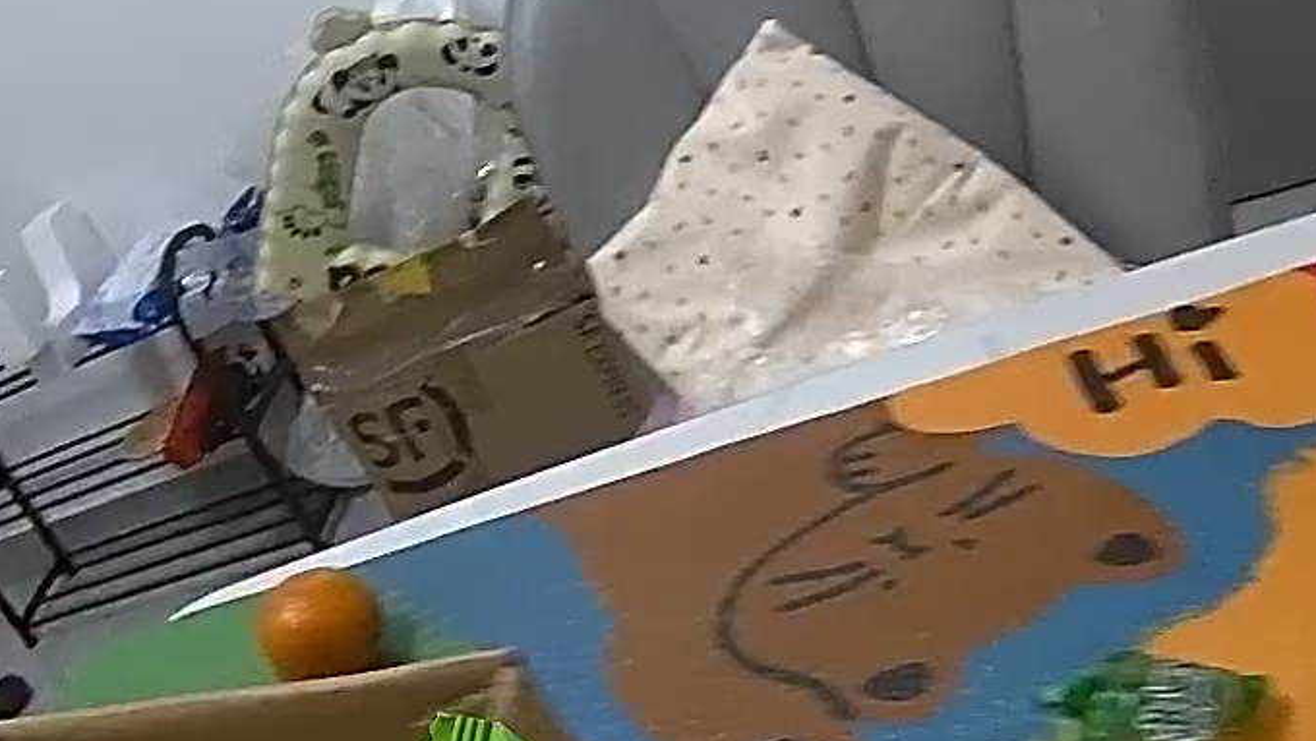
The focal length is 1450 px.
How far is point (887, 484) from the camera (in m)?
0.44
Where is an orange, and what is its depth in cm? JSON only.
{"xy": [318, 623], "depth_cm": 45.9}
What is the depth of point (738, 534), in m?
0.45
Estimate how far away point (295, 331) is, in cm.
170.5
